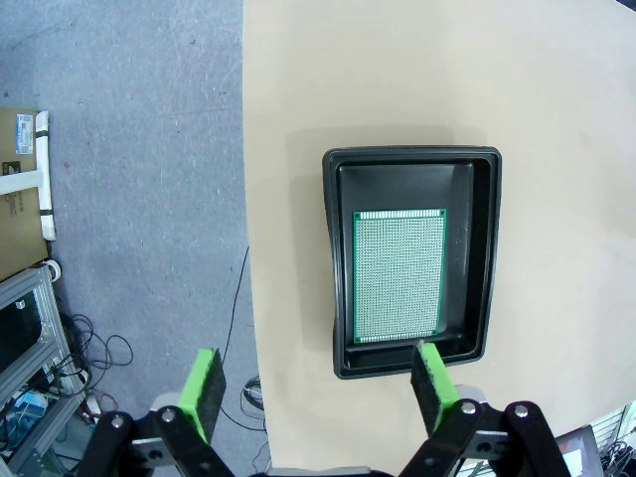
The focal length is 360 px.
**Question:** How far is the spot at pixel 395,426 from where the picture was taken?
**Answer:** approximately 0.340 meters

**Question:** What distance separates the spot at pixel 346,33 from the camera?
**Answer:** approximately 0.245 meters

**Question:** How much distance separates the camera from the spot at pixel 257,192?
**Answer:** approximately 0.267 meters

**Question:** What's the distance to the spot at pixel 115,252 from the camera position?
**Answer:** approximately 1.206 meters

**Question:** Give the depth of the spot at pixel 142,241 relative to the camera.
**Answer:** approximately 1.203 meters

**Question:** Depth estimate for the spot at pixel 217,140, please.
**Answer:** approximately 1.133 meters

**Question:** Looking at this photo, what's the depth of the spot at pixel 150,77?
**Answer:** approximately 1.051 meters

